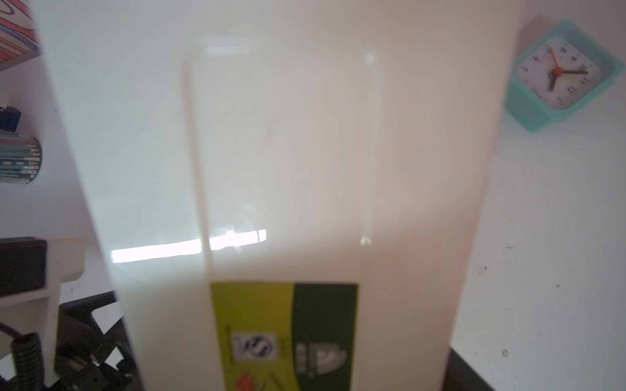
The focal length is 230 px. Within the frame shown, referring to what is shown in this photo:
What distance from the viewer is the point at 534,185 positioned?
22.6 cm

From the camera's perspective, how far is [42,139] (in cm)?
42.1

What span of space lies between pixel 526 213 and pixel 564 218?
1.14 inches

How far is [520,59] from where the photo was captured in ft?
0.69

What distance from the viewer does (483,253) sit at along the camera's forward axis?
0.23 m

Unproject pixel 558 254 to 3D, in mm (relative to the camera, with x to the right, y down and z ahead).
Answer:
(226, 51, 217)

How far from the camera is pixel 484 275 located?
231 mm

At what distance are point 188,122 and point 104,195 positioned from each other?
0.078 ft

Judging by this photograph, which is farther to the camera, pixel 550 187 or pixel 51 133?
pixel 51 133

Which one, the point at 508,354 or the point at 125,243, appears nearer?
the point at 125,243

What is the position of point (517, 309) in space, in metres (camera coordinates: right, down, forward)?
(0.193, 0.101, 0.222)

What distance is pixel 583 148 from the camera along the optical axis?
218 mm

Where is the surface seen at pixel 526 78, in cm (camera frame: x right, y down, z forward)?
(18.9, -9.6, 20.9)

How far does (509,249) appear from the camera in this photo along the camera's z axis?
22.7 centimetres

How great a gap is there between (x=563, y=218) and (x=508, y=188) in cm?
4.9

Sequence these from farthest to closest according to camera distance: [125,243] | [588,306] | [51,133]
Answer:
[51,133] > [588,306] > [125,243]

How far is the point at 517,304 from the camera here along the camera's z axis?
0.22 m

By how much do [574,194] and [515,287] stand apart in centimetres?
9.6

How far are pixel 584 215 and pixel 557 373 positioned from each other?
136 mm

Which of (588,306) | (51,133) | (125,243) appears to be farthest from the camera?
(51,133)

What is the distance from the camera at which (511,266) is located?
226 mm

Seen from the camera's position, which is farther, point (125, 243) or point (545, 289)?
point (545, 289)

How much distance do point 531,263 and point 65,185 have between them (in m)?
0.66
